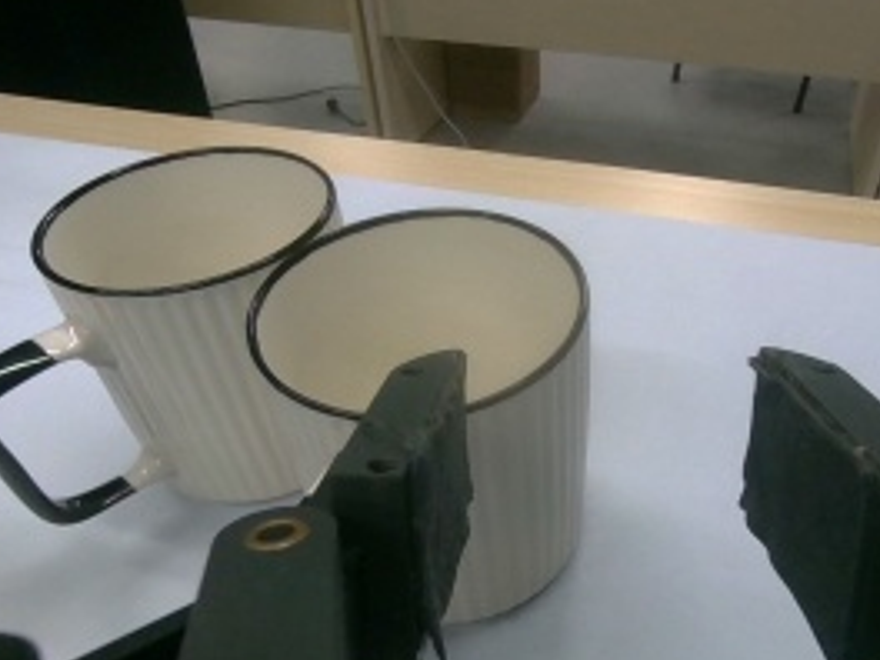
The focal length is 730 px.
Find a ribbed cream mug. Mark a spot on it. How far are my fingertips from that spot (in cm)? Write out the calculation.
Where the fingertips would meet: pixel (603, 400), depth: about 11.2 cm
Ribbed cream mug: pixel (161, 245), depth: about 25.2 cm
Ahead = object depth - fingertip depth = 25.2 - 11.2 = 14.0 cm
Right of the fingertips: about -14.3 cm
Down from the fingertips: about -4.6 cm
Total distance = sqrt(ahead^2 + right^2 + down^2) = sqrt(14.0^2 + (-14.3)^2 + (-4.6)^2) = 20.5 cm
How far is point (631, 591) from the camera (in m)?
0.228
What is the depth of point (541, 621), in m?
0.221
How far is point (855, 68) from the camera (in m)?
1.474
